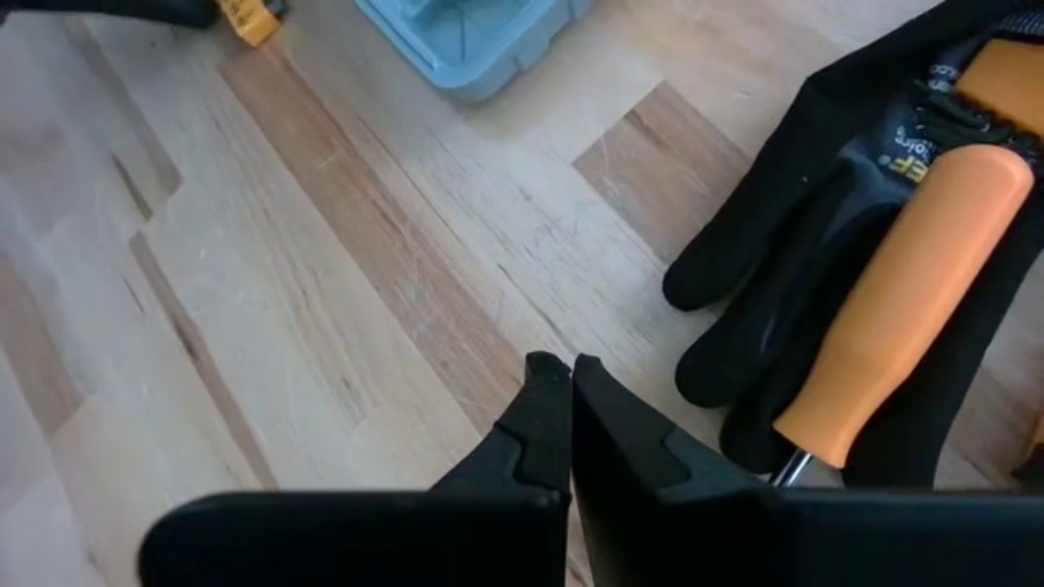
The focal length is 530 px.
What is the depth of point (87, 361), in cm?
24.6
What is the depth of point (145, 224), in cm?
24.7
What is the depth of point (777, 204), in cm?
15.5
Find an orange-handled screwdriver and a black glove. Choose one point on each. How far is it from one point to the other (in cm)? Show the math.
Orange-handled screwdriver: pixel (906, 310), depth ≈ 13.4 cm
Black glove: pixel (816, 245), depth ≈ 15.4 cm
Gap in the image plane ≈ 2.2 cm
Depth gap = 15.4 - 13.4 = 2.0 cm
Straight-line distance = √(gap in the image plane² + depth gap²) = √(2.2² + 2.0²) = 3.0 cm
